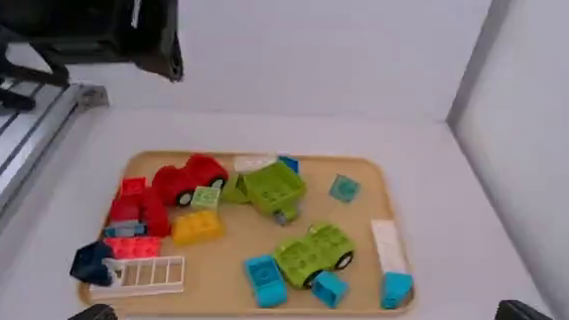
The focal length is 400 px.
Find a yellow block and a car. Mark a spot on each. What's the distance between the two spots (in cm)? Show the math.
Yellow block: at (200, 225), depth ≈ 48.6 cm
Car: at (324, 250), depth ≈ 47.4 cm
Gap in the image plane ≈ 15.4 cm
Depth gap = 48.6 − 47.4 = 1.2 cm
Distance = √(gap in the image plane² + depth gap²) = √(15.4² + 1.2²) = 15.4 cm
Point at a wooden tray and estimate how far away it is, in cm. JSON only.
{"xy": [217, 285], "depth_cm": 45.1}
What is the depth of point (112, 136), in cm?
63.1
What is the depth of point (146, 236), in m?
0.475
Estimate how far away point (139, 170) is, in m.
0.576
